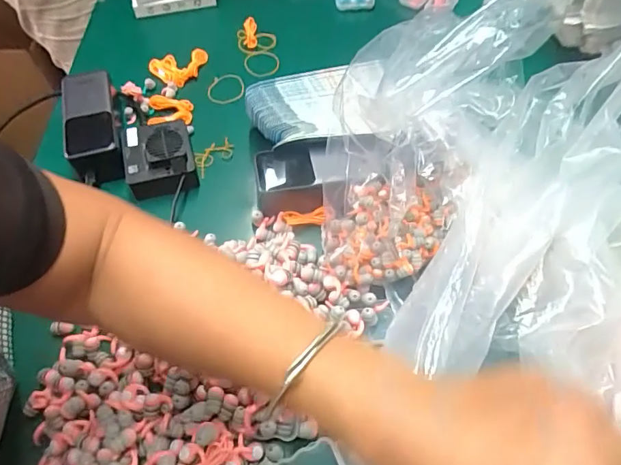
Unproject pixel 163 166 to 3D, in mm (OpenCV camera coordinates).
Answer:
(-152, -69, 484)

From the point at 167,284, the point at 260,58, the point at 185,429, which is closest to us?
the point at 167,284

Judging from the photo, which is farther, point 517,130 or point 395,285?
point 395,285

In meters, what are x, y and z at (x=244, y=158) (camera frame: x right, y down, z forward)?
(-0.076, -0.085, 0.539)

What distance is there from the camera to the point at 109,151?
1.619 ft

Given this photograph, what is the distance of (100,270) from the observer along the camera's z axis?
0.831 ft

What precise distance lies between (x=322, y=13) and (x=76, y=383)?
584mm

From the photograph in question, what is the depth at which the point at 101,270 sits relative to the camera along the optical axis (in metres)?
0.253

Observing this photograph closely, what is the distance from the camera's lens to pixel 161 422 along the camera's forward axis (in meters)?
0.373

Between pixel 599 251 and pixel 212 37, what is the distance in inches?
22.16

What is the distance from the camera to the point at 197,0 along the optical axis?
2.221ft

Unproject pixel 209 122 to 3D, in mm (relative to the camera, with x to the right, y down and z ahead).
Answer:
(-122, -133, 566)

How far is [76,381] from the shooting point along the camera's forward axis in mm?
389

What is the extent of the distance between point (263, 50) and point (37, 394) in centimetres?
48.2

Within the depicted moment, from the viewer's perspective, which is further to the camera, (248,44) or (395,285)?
(248,44)

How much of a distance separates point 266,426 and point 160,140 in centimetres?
29.9

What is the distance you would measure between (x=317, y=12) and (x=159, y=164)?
0.371 metres

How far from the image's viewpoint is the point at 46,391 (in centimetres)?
38.6

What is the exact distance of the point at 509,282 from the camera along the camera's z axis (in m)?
0.299

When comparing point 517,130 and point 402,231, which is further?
point 402,231

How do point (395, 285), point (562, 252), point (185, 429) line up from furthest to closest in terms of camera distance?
point (395, 285) → point (185, 429) → point (562, 252)

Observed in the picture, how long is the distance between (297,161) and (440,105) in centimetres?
16.0

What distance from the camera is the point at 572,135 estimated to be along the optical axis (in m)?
0.341
